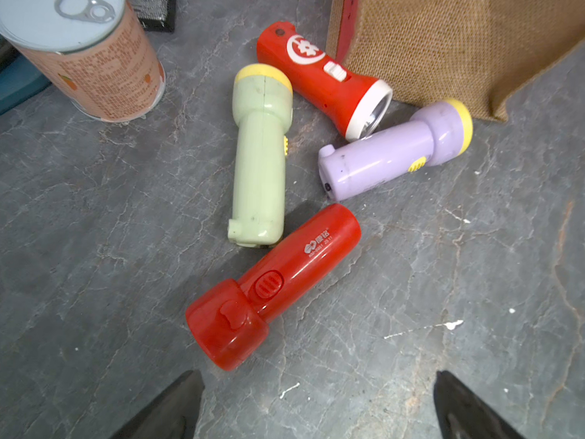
Compute the depth of the orange-red flashlight seen at 319,76 in camera coordinates. (in centimeters) Number only.
20.3
How long is it, the pale green flashlight seen at 259,160 in centimeters? Number only.
12.1
What distance is there between the can seen at 92,60 and the red flashlight seen at 275,284 in centimeters? Number only.
17.5
6 cm: is the pale green flashlight seen at 259,160 wider than that? Write 1 for yes and 0 for no.
0
As seen in the photo, which lies farther from the camera: the red flashlight seen at 275,284 or the lilac flashlight seen at 391,154?
lilac flashlight
